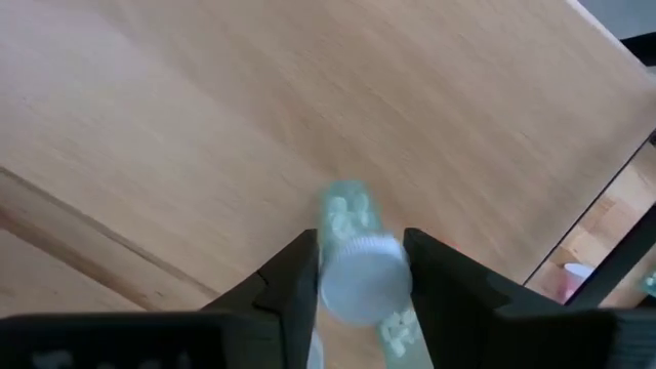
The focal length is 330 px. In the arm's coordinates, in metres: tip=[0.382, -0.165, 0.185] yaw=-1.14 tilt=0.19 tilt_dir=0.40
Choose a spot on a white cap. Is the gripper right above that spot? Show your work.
White cap: at (365, 282)
Where the gripper would land: (366, 240)
Offset right in the image ≈ -0.003 m
Offset up in the image ≈ -0.003 m
Image right, in the arm's axes = (cos(yaw), sin(yaw)) = (cos(-1.14), sin(-1.14)) = (0.418, -0.909)
Image up, in the arm's axes = (-sin(yaw), cos(yaw)) = (0.909, 0.418)
Move = offset right × image right + offset up × image up = -0.003 × (0.418, -0.909) + (-0.003) × (0.909, 0.418) = (-0.004, 0.001) m
Target = tip + move = (0.382, -0.165) + (-0.004, 0.001) = (0.378, -0.164) m
Length of the move = √((-0.004)² + 0.001²) = 0.004 m
Lined up (within 0.02 m)? 0.004 < 0.02, so yes
